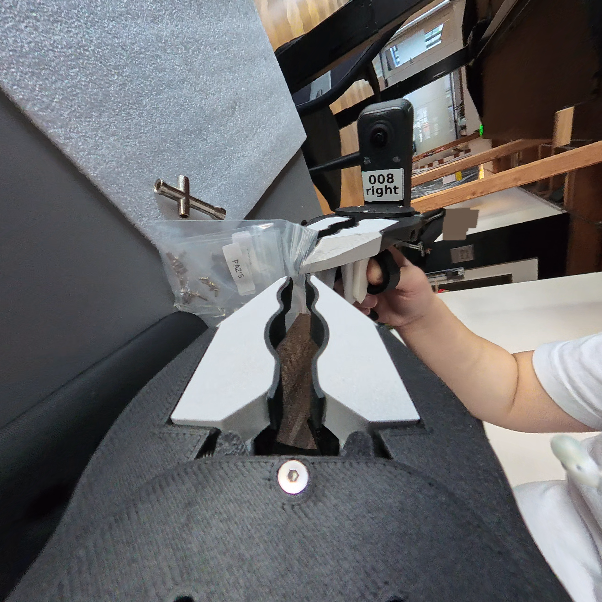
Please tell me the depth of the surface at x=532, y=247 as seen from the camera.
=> 498.4 cm.
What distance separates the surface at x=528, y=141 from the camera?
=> 410.4 cm.
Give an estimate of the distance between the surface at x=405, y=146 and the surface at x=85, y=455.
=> 28.0 cm.
